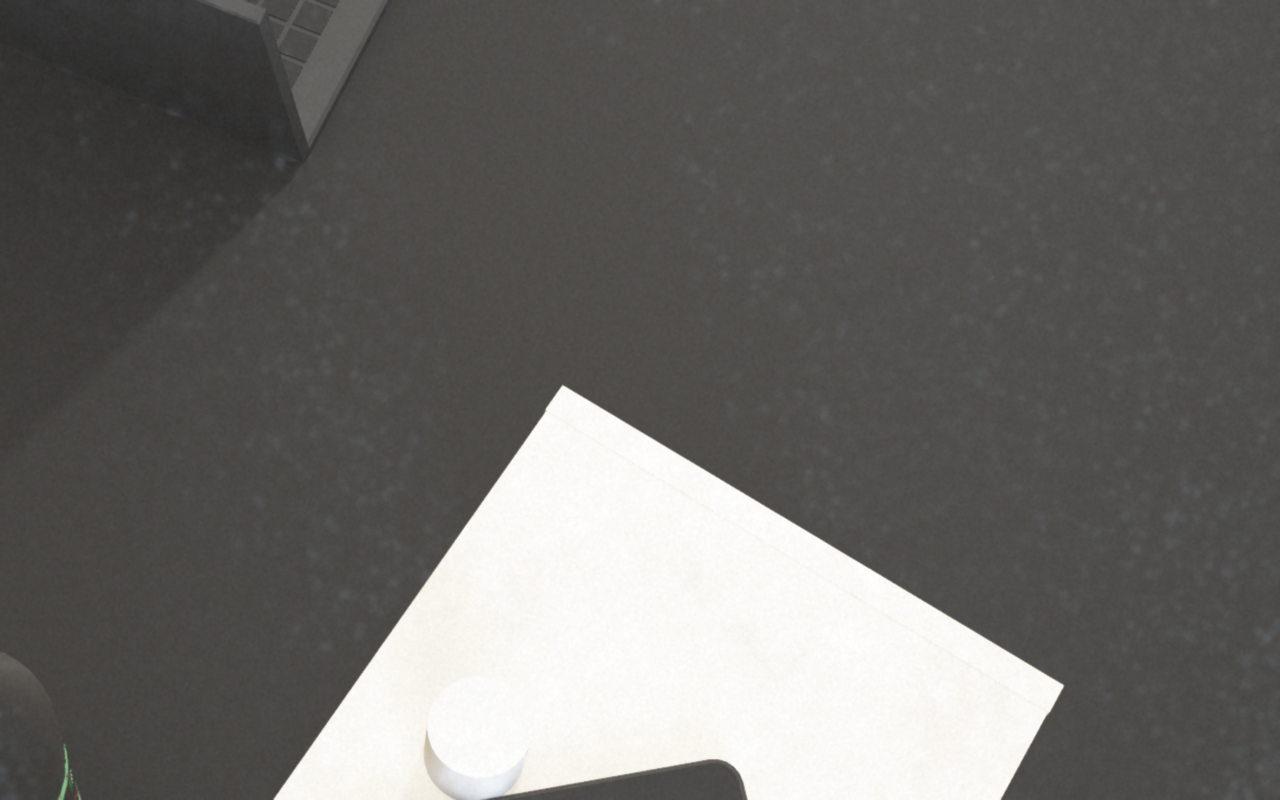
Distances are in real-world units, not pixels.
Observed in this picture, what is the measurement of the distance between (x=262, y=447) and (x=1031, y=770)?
1.312 feet

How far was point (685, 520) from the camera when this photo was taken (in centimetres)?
87.6

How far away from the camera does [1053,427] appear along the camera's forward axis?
1.213 metres

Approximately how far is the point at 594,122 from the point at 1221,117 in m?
0.348

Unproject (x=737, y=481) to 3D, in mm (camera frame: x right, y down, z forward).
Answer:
(48, 40, 1178)

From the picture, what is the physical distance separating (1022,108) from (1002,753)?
533mm

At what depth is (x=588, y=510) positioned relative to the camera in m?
0.873

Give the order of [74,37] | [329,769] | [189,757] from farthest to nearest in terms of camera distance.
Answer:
[74,37] → [189,757] → [329,769]

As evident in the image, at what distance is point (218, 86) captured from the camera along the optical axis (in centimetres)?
114.5

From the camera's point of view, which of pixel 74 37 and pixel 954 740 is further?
pixel 74 37

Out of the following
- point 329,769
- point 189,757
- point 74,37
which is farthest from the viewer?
point 74,37

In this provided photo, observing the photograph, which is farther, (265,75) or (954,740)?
(265,75)

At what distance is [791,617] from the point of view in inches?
34.05

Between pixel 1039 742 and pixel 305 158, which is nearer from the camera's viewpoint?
pixel 1039 742

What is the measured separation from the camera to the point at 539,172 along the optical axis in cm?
124.0

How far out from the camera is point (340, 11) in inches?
49.34

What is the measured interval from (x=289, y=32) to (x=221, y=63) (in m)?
0.140

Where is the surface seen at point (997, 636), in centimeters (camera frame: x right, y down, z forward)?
(17.4, 11.5, 116.0)

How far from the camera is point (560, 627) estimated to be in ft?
2.795

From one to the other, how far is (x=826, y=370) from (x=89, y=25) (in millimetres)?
400

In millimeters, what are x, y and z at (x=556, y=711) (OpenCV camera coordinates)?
(-29, 110, 838)

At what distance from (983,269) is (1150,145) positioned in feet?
0.424

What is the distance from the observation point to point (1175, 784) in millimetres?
1138
